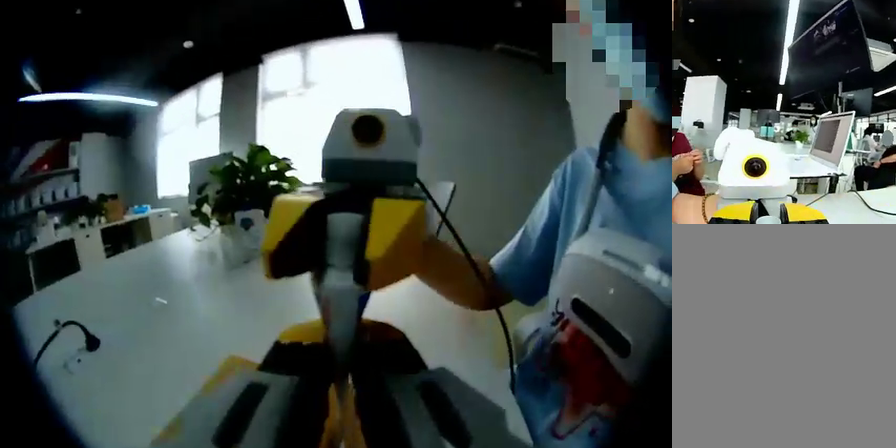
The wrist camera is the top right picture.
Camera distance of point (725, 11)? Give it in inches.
95.4 inches
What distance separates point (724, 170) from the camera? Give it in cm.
15.5 centimetres
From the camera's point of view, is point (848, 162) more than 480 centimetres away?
no
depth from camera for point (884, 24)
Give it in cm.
226.3 centimetres
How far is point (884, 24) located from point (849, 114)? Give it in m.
2.654 metres
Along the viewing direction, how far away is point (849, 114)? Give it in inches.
26.2 inches
